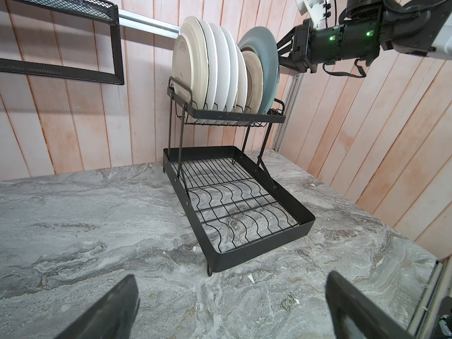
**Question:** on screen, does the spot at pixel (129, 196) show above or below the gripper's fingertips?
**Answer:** above

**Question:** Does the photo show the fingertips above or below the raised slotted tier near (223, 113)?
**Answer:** below

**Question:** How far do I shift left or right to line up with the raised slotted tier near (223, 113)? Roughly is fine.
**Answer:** left 11 mm

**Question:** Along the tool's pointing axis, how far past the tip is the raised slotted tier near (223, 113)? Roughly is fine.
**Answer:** 359 mm

